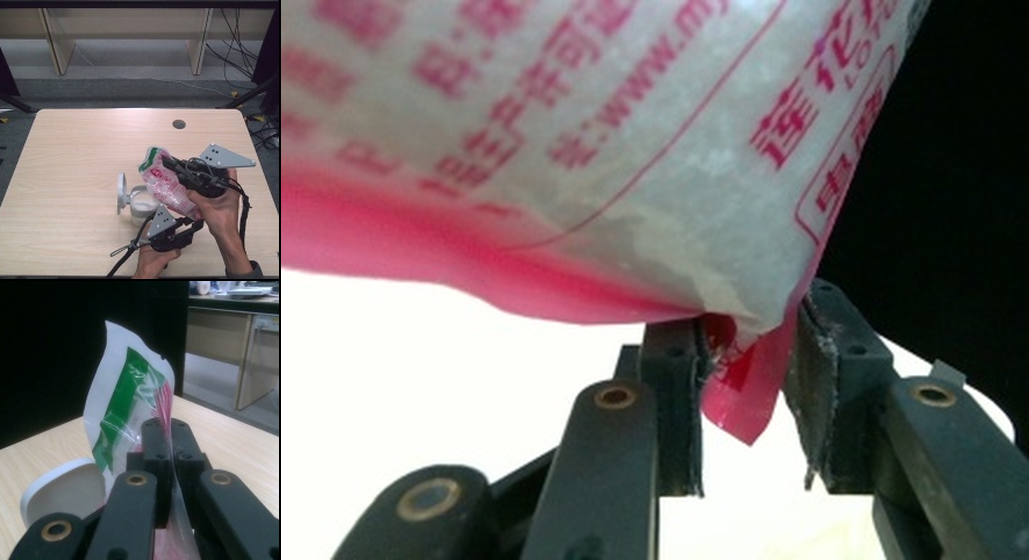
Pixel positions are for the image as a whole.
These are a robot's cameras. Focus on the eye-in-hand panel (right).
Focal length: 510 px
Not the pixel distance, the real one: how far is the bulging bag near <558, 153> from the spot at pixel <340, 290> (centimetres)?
20.7 centimetres
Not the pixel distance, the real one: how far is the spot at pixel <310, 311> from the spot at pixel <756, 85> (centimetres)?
20.9 centimetres
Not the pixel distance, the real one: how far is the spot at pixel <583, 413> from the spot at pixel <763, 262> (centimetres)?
3.3 centimetres
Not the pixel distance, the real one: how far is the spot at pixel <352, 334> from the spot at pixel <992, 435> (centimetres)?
21.1 centimetres
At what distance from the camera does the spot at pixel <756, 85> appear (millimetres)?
57 millimetres
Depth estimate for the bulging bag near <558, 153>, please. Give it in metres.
0.053 metres
